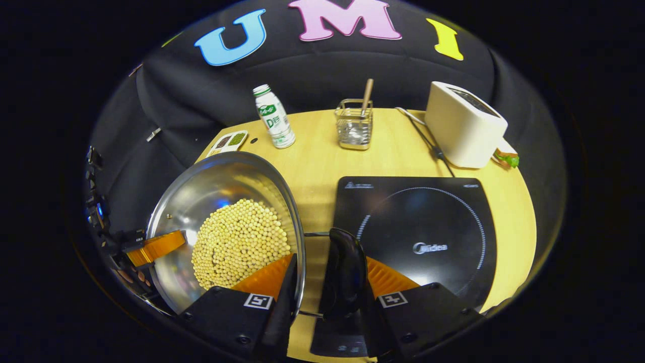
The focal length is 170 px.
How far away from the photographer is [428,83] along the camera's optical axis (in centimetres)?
43.2

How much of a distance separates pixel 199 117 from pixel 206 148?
0.257m

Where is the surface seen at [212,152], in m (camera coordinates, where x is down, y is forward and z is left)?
(-0.141, 0.492, 0.410)

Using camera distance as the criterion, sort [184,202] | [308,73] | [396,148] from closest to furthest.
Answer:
1. [184,202]
2. [396,148]
3. [308,73]

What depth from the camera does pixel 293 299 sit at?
2.96 inches

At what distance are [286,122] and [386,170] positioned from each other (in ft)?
0.925

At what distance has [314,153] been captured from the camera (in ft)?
1.310

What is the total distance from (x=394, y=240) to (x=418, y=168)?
0.209 metres

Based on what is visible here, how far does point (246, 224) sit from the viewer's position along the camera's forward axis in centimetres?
20.1

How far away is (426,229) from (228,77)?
0.861 meters

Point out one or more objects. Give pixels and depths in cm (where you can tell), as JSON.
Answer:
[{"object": "wire holder", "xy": [355, 126]}, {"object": "bottle", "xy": [274, 121], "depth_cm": 36.0}, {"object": "white toaster", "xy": [463, 128]}, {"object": "induction cooktop", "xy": [423, 237], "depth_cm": 18.2}]

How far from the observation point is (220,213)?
0.219 m

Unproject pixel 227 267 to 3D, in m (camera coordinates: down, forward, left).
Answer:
(0.122, 0.162, 0.127)

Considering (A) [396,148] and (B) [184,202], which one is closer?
(B) [184,202]

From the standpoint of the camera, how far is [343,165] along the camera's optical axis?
35.8cm

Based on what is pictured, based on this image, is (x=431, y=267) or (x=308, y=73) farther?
(x=308, y=73)

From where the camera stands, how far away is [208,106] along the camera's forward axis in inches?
21.07

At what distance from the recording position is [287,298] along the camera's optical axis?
6.9cm
